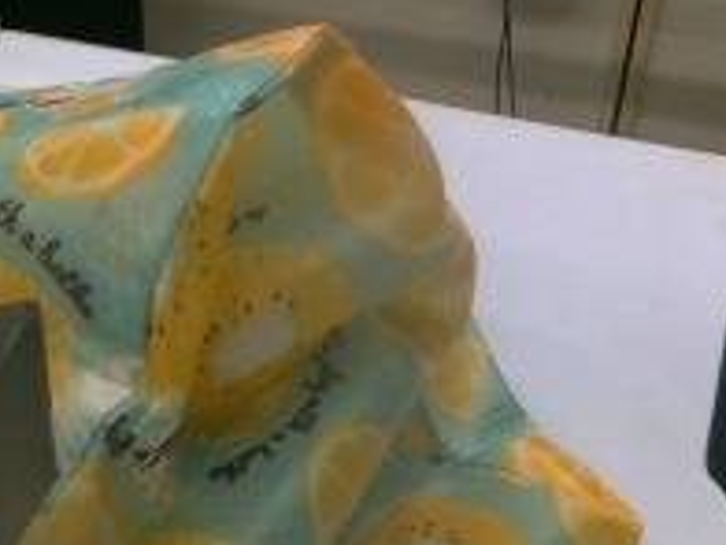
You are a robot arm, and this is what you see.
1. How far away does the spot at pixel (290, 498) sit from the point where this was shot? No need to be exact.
6 inches
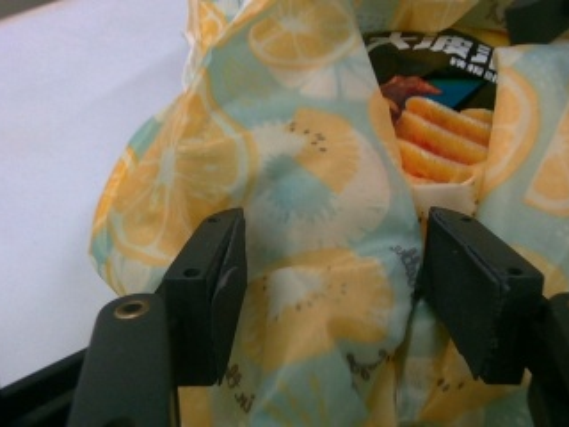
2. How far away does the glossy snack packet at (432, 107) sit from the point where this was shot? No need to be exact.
5 inches
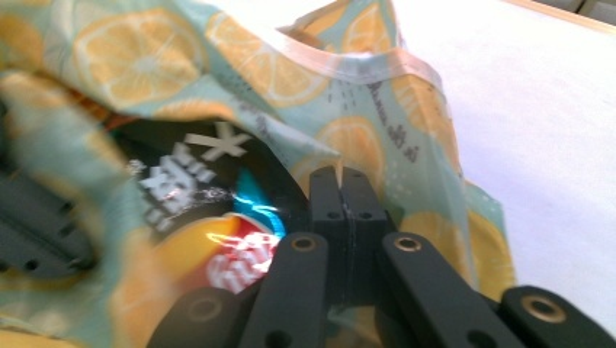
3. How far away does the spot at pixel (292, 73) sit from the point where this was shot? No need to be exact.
5 inches
